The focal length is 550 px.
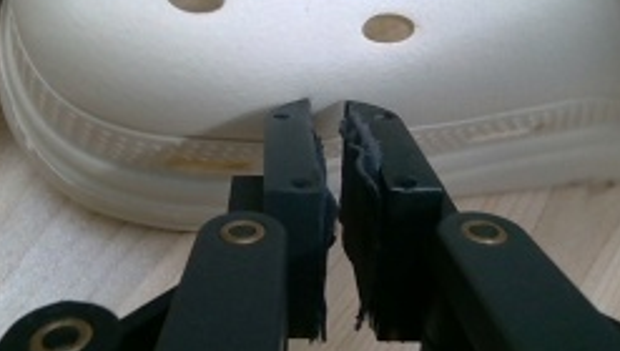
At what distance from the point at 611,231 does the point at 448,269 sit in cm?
13.9

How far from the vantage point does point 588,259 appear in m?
0.176

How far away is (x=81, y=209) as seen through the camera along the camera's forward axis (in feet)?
0.454

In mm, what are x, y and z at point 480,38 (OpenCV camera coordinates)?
(30, -24, 97)

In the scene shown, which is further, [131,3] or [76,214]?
[76,214]

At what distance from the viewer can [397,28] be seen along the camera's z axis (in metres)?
0.096

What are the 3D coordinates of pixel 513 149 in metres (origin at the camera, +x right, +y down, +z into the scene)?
(0.044, -0.006, 0.123)

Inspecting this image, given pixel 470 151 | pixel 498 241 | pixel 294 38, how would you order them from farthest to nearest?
pixel 470 151 → pixel 294 38 → pixel 498 241

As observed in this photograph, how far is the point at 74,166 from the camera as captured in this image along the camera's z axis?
11.3cm

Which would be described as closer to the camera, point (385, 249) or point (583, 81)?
point (385, 249)

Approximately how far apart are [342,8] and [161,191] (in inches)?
2.12

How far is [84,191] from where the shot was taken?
125mm

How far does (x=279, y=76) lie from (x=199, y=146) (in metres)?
0.020

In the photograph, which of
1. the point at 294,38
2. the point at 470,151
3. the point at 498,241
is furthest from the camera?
the point at 470,151

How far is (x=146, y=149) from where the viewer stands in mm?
98

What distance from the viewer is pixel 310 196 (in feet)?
0.243

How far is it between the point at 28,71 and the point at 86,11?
0.022 metres

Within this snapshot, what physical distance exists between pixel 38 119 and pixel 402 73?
2.79 inches

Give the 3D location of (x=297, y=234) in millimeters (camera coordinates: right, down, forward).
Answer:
(-2, 8, 76)

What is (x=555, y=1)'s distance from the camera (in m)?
0.098

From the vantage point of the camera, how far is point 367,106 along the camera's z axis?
0.093 m

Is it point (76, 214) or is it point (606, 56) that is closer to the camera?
point (606, 56)
